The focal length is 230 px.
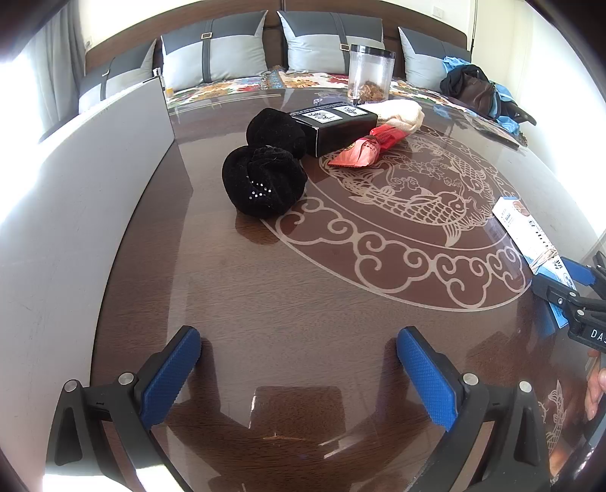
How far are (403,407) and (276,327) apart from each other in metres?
0.079

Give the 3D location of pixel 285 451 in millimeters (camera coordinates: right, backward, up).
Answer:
(-5, -82, -87)

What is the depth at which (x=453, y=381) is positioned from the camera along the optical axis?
2.43 inches

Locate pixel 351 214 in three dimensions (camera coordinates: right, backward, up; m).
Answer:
(0.040, -0.167, 0.035)

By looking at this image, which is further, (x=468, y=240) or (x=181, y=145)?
(x=181, y=145)

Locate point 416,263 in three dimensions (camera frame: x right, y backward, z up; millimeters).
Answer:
(80, -142, 0)

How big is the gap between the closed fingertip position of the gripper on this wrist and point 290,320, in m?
0.010

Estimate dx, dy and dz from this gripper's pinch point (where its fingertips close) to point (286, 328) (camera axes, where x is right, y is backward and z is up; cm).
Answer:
(-0.5, 1.2, 0.0)

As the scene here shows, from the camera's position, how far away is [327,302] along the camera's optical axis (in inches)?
5.00

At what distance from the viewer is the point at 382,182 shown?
192 mm

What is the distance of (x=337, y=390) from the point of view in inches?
3.92

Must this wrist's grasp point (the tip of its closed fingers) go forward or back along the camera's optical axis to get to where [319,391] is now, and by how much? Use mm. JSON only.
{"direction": "back", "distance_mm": 31}

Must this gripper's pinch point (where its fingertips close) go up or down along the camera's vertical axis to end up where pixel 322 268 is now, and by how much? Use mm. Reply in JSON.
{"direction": "up", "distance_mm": 31}

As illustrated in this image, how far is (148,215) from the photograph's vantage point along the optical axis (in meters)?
0.172

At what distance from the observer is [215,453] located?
0.079 metres

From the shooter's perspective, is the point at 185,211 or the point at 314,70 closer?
the point at 185,211

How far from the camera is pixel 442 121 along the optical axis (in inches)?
13.41

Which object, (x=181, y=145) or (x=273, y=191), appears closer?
(x=273, y=191)

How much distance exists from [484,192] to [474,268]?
0.137 m

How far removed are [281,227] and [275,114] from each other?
0.347 ft

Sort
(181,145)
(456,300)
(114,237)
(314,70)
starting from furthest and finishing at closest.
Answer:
1. (314,70)
2. (181,145)
3. (114,237)
4. (456,300)

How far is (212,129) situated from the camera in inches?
10.75

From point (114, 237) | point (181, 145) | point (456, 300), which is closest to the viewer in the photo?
point (456, 300)

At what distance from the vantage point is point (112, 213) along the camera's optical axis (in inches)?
5.56

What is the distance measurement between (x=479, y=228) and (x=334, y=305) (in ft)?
0.527

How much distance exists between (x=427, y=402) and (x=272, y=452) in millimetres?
72

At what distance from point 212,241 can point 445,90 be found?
4.752 ft
